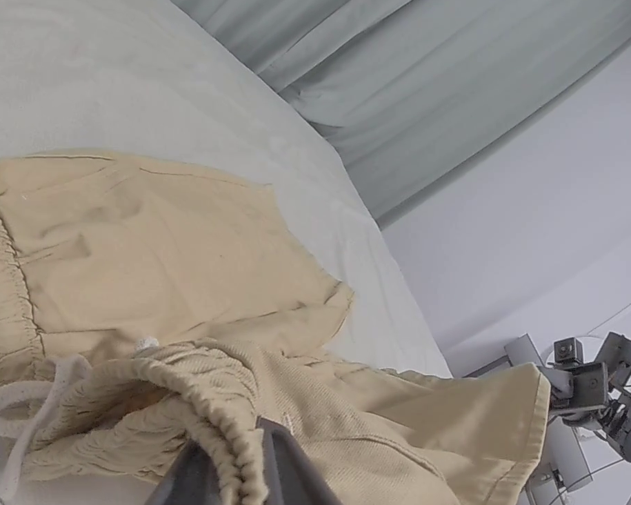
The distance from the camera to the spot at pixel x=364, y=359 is 53 cm.
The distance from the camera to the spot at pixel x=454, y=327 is 214 cm.
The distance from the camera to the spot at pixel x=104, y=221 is 20 cm.
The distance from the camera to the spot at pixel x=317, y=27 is 115 cm.
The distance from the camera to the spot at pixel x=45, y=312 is 14 cm.
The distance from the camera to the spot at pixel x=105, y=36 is 39 cm.
